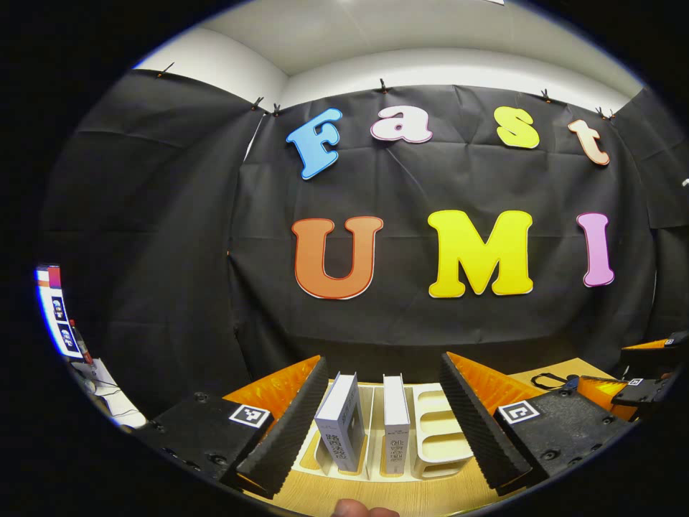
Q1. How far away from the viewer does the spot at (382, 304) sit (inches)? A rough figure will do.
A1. 25 inches or so.

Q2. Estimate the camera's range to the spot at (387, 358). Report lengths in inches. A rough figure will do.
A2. About 25 inches.

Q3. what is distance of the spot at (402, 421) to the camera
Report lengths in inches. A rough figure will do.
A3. Approximately 8 inches.

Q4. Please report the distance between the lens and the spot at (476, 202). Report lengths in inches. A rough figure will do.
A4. 22 inches or so.

